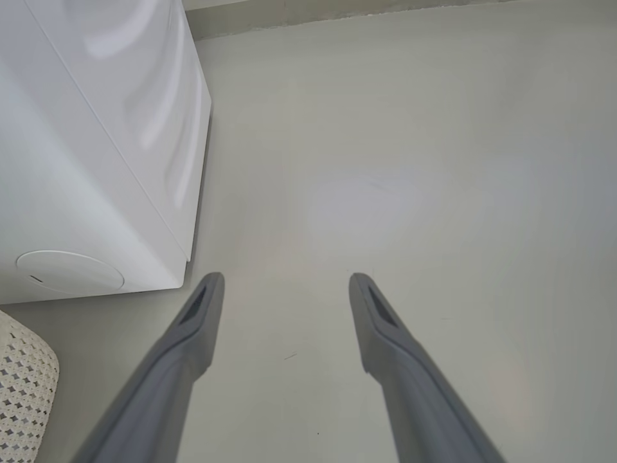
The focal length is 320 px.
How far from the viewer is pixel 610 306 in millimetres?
347

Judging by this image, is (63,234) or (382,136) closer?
(63,234)

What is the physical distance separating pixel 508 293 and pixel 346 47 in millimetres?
615

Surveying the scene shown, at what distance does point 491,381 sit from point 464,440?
0.31 m

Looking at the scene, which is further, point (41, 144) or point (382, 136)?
point (382, 136)

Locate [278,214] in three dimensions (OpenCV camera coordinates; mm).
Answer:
(-42, -24, 445)

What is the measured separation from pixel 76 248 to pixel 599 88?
0.81 meters

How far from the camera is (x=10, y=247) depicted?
10.46 inches

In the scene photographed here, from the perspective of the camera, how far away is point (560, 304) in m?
0.35

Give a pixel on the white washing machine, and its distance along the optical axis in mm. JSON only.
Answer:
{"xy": [26, 129], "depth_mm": 171}

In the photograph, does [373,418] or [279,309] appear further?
[279,309]

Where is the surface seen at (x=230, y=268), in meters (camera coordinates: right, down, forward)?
(-0.099, 0.047, 0.397)

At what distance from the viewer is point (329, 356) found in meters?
0.33

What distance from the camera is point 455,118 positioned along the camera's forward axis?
1.777ft

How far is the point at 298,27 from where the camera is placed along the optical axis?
2.653ft

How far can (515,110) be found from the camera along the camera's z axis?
543mm

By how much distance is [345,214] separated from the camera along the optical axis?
1.438 feet

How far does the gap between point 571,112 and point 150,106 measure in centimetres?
62.4
